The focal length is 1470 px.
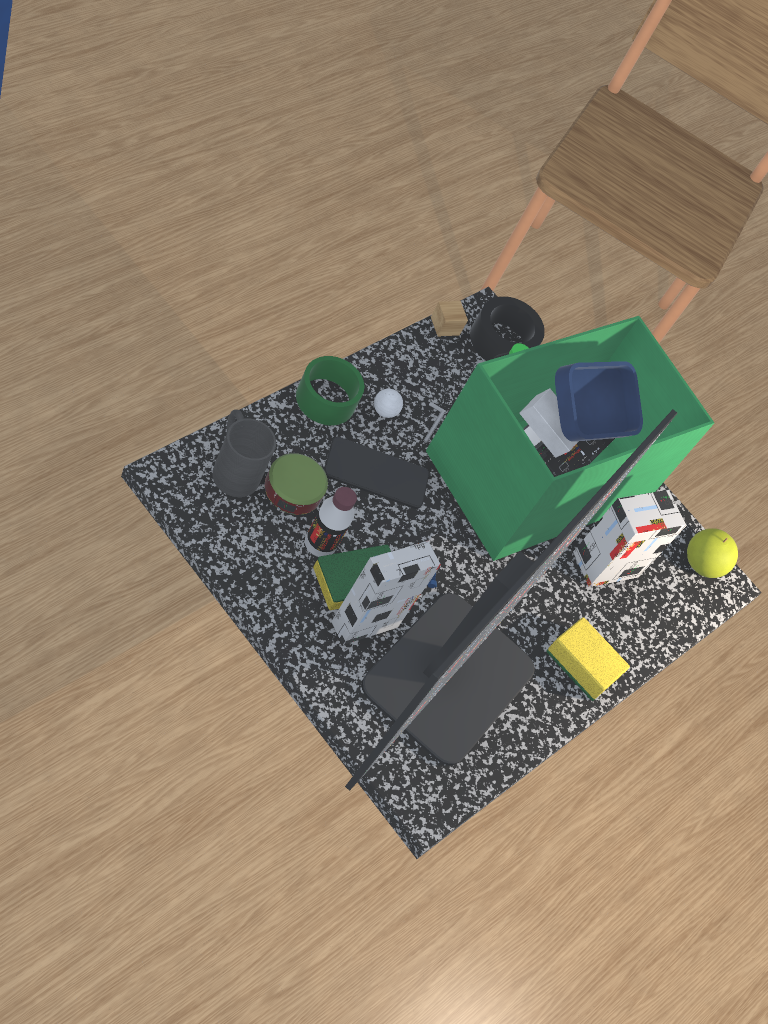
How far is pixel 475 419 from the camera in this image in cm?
206.6

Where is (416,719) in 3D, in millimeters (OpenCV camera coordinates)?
(43, 274, 1947)

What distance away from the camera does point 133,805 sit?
2611 millimetres

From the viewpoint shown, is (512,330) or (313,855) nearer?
(512,330)

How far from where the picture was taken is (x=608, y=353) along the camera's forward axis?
222.5 centimetres

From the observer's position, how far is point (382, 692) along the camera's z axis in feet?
6.41

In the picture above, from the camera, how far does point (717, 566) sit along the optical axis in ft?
7.18

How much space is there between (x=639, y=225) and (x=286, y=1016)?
174.2 cm

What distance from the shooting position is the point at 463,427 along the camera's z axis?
6.879 feet

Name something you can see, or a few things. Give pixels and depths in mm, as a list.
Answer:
- box [547, 422]: 2072 mm

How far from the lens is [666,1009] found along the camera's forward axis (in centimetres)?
272.1

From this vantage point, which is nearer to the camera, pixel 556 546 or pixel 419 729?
pixel 556 546

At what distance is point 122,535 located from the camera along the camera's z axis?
288.7 cm

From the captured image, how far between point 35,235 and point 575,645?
1734 mm

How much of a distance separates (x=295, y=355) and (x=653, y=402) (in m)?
1.23

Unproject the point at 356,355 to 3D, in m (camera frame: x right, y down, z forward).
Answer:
(-0.042, -0.239, 2.254)

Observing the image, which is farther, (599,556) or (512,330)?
(512,330)

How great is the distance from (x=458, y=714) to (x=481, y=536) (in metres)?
0.29
